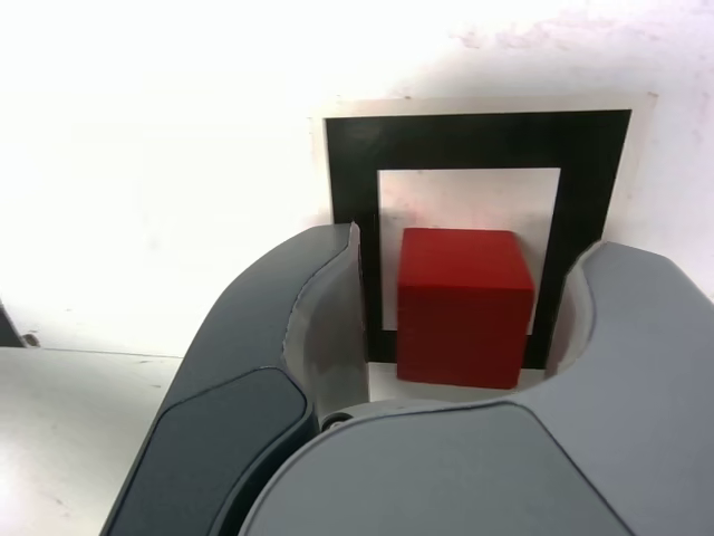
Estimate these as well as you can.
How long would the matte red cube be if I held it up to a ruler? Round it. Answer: About 0.05 m.
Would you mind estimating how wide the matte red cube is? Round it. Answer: About 0.04 m.
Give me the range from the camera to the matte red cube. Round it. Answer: About 0.12 m.
